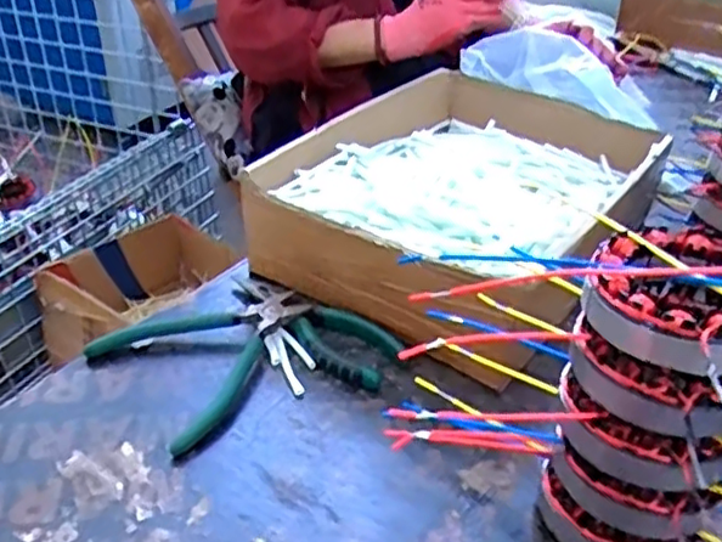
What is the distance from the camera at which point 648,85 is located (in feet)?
3.295

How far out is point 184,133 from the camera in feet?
4.323

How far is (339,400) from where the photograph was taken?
1.636ft

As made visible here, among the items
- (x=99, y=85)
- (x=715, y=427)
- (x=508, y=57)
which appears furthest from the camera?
(x=99, y=85)

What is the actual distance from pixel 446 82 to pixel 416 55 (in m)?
0.225

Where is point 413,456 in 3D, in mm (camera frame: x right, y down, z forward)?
(32, 113, 457)

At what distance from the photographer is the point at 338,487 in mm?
439

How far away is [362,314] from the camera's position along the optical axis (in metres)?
0.556

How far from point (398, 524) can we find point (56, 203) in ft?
2.995

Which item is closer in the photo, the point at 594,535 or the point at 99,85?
the point at 594,535

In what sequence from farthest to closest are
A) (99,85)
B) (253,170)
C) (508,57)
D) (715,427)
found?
1. (99,85)
2. (508,57)
3. (253,170)
4. (715,427)

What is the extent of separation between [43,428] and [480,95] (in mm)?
526

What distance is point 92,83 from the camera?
1404mm

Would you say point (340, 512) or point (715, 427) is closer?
point (715, 427)

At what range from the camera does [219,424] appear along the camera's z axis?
476 mm

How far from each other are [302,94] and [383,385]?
593mm

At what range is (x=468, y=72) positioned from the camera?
29.45 inches

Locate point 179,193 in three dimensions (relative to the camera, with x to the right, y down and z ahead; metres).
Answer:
(-0.325, -0.138, 1.349)

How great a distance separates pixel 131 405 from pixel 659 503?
1.032 feet

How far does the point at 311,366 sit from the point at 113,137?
1.162m

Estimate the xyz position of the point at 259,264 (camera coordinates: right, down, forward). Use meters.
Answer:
(-0.081, -0.005, 0.600)

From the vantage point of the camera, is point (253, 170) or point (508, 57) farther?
point (508, 57)

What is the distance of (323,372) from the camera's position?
20.31 inches
